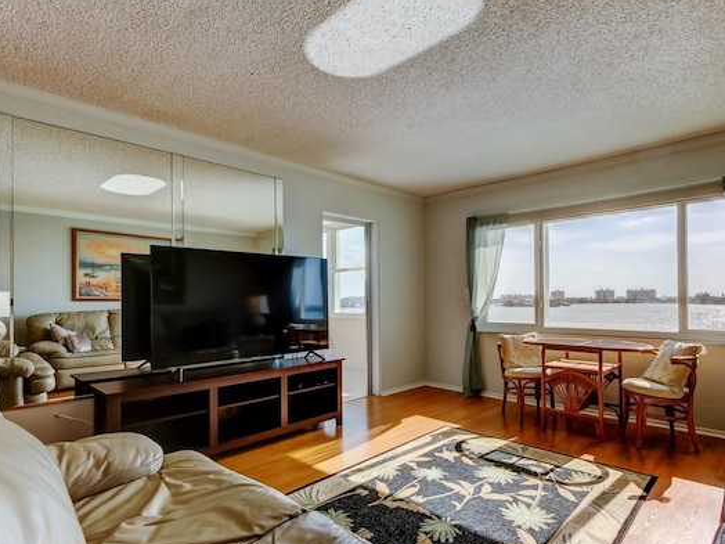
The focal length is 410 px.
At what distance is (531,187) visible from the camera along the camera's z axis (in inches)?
177

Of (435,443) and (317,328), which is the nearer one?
(435,443)

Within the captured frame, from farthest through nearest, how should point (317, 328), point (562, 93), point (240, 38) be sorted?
point (317, 328), point (562, 93), point (240, 38)

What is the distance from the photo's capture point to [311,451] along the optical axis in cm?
317

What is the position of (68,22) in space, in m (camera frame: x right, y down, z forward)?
(-1.41, -1.20, 2.13)

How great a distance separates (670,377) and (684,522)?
53.7 inches

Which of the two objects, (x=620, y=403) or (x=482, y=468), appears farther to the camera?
(x=620, y=403)

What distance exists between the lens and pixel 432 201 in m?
5.53

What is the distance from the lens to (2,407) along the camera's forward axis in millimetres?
2687

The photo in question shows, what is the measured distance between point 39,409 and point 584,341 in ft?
14.1

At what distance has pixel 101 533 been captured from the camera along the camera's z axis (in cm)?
132

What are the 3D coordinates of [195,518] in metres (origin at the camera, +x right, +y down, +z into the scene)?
(-0.54, 0.80, 1.36)

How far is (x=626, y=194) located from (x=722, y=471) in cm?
242

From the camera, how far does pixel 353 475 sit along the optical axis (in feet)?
8.83

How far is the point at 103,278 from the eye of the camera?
10.1 ft

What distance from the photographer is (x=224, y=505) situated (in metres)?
1.42

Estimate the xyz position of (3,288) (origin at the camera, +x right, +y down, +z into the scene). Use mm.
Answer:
(-2205, 106, 2722)

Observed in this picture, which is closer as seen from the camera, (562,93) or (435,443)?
(562,93)

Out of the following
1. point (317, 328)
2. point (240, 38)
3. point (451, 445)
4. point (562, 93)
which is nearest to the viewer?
point (240, 38)

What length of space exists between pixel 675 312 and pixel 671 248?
58cm

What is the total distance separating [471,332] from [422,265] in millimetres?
1195

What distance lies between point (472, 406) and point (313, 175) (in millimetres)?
2991

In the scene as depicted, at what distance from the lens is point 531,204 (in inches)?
176
